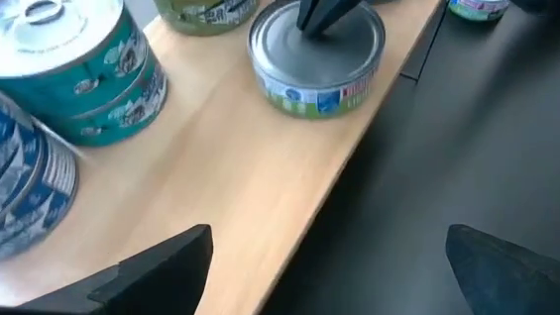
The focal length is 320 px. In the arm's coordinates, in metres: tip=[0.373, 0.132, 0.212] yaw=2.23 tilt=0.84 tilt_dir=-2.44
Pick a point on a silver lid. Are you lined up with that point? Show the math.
Silver lid: pixel (324, 62)
Spot straight below the gripper: (325, 310)
Error right in the picture ≈ 0.001 m
Error up in the picture ≈ 0.119 m
Picture right, in the arm's axes = (cos(yaw), sin(yaw)) = (cos(2.23), sin(2.23)) = (-0.612, 0.790)
Picture up, in the arm's axes = (-sin(yaw), cos(yaw)) = (-0.790, -0.612)
Move = error right × picture right + error up × picture up = 0.001 × (-0.612, 0.790) + 0.119 × (-0.790, -0.612) = (-0.095, -0.072) m
Target = tip + move = (0.373, 0.132) + (-0.095, -0.072) = (0.278, 0.060) m
Length of the move = √((-0.095)² + (-0.072)²) = 0.119 m
Lined up (within 0.02 m)? 0.119 ≥ 0.02, so no
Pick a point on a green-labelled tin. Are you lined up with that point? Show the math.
Green-labelled tin: pixel (198, 18)
Spot straight below the gripper: (325, 310)
Error right in the picture ≈ -0.088 m
Error up in the picture ≈ 0.179 m
Picture right, in the arm's axes = (cos(yaw), sin(yaw)) = (cos(2.23), sin(2.23)) = (-0.612, 0.790)
Picture up, in the arm's axes = (-sin(yaw), cos(yaw)) = (-0.790, -0.612)
Move = error right × picture right + error up × picture up = -0.088 × (-0.612, 0.790) + 0.179 × (-0.790, -0.612) = (-0.088, -0.179) m
Target = tip + move = (0.373, 0.132) + (-0.088, -0.179) = (0.285, -0.047) m
Length of the move = √((-0.088)² + (-0.179)²) = 0.199 m
Lined up (within 0.02 m)? 0.199 ≥ 0.02, so no
